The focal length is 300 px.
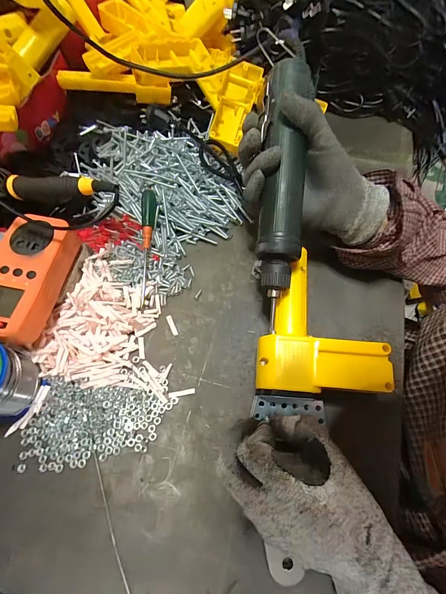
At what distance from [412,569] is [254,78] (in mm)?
534

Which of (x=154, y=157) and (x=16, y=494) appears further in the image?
(x=154, y=157)

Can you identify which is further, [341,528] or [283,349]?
[283,349]

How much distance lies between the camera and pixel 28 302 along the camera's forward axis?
0.28m

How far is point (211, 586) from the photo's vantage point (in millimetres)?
230

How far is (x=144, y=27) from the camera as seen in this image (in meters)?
0.47

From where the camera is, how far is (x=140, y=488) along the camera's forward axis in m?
0.26

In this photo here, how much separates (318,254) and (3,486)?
0.39m

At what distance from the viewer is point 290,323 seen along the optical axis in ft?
0.89

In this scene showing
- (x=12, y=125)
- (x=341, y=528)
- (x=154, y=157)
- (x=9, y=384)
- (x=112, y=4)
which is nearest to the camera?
(x=341, y=528)

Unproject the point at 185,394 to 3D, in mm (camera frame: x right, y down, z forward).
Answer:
(-37, 98, 296)

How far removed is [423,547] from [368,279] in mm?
316

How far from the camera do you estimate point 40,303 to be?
290 millimetres

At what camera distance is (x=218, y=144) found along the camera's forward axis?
0.39 m

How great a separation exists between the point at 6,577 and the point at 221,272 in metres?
0.32

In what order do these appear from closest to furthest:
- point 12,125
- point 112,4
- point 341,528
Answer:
1. point 341,528
2. point 12,125
3. point 112,4

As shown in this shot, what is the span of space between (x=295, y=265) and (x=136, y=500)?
0.26m

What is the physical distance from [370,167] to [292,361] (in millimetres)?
328

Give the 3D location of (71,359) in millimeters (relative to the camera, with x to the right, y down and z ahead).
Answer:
(-151, 63, 304)

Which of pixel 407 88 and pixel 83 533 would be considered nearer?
pixel 83 533

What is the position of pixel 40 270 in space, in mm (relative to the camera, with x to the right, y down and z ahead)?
(-173, -25, 292)

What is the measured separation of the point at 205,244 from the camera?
1.234ft

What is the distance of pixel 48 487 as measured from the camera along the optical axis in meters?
0.27
